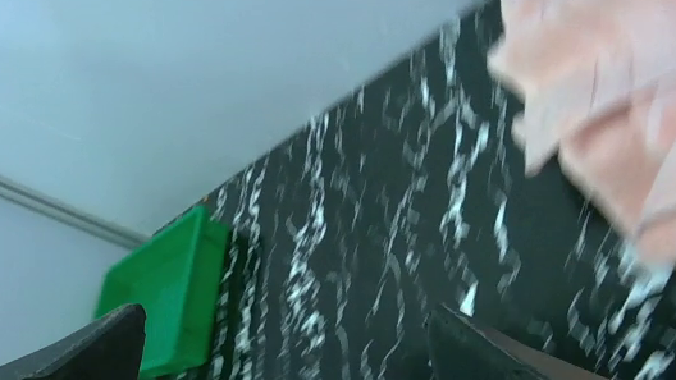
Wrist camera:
[request] Looking at this photo, what's the depth of the salmon-pink terry towel at x=597, y=47? (Unit: millimeters) Answer in JSON.
[reply] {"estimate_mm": 363}
[request] To get my fingers lined up with the salmon-pink terry towel at x=597, y=47, which way and how far do I move sideways? (Unit: millimeters) Answer in JSON. Positive means right.
[reply] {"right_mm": 227}
